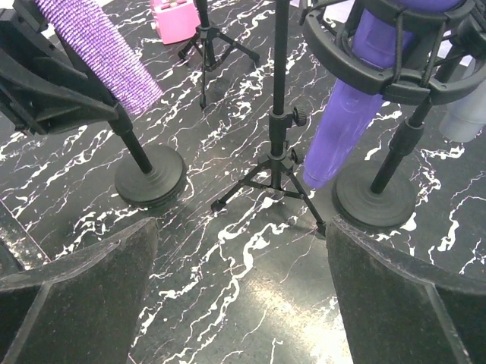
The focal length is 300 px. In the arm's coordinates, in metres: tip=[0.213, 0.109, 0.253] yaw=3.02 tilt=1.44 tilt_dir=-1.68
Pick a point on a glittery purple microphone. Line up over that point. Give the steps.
Glittery purple microphone: pixel (80, 20)
Where the gripper would land: (258, 311)
Offset right in the picture: about -0.118 m
Offset up in the picture: about 0.156 m
Picture right, in the arm's axes = (cos(yaw), sin(yaw)) = (cos(3.02), sin(3.02)) = (-0.993, 0.121)
Picture up, in the arm's axes = (-sin(yaw), cos(yaw)) = (-0.121, -0.993)
Move = offset right * picture right + offset up * picture up = -0.118 * (-0.993, 0.121) + 0.156 * (-0.121, -0.993) = (0.098, -0.169) m
Target = tip + move = (0.213, 0.109) + (0.098, -0.169) = (0.311, -0.060) m
Length of the move = sqrt(0.098^2 + (-0.169)^2) = 0.195 m
Already lined up (within 0.02 m)? 0.195 >= 0.02, so no
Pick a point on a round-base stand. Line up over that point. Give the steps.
Round-base stand: pixel (150, 189)
Where the gripper would land: (258, 311)
Offset right in the picture: about -0.153 m
Offset up in the picture: about 0.166 m
Picture right, in the arm's axes = (cos(yaw), sin(yaw)) = (cos(3.02), sin(3.02)) = (-0.993, 0.121)
Picture up, in the arm's axes = (-sin(yaw), cos(yaw)) = (-0.121, -0.993)
Move = offset right * picture right + offset up * picture up = -0.153 * (-0.993, 0.121) + 0.166 * (-0.121, -0.993) = (0.132, -0.183) m
Target = tip + move = (0.213, 0.109) + (0.132, -0.183) = (0.345, -0.074) m
Length of the move = sqrt(0.132^2 + (-0.183)^2) = 0.226 m
Already lined up (within 0.02 m)? 0.226 >= 0.02, so no
